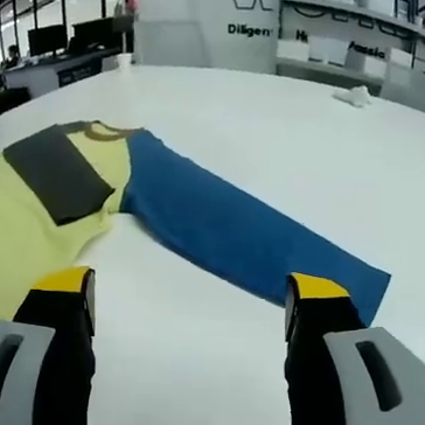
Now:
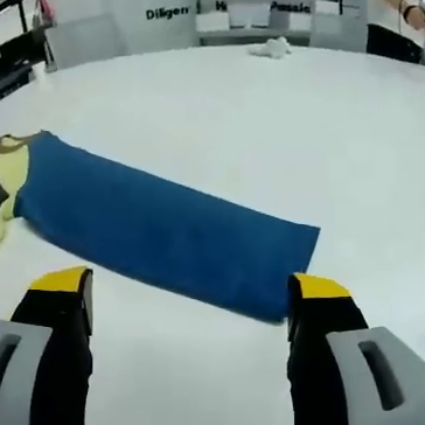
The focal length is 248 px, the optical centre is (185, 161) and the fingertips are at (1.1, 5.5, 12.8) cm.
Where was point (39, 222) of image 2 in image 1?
[155, 225]
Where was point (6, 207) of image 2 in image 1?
[112, 201]
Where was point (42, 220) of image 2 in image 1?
[158, 223]
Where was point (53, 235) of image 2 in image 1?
[172, 241]
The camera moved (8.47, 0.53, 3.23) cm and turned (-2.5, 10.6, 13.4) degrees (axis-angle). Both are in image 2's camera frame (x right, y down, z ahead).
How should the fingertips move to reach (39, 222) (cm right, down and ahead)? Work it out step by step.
Same point in image 1: (155, 225)
Lens distortion: too large to triangulate
Depth by eye ≈ 21.6 cm
Right of the camera ≈ -15.0 cm
Down from the camera ≈ 6.2 cm
Offset = (right, down, depth) - fingertips = (-15.0, 6.2, 21.6) - (1.1, 5.5, 12.8) = (-16.1, 0.7, 8.8) cm
Is that point where the fingertips would close? no
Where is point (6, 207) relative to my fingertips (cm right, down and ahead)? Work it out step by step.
Same point in image 1: (112, 201)
Lens distortion: too large to triangulate
Depth by eye ≈ 23.3 cm
Right of the camera ≈ -21.2 cm
Down from the camera ≈ 5.3 cm
Offset = (right, down, depth) - fingertips = (-21.2, 5.3, 23.3) - (1.1, 5.5, 12.8) = (-22.3, -0.2, 10.5) cm
Is that point where the fingertips would close? no
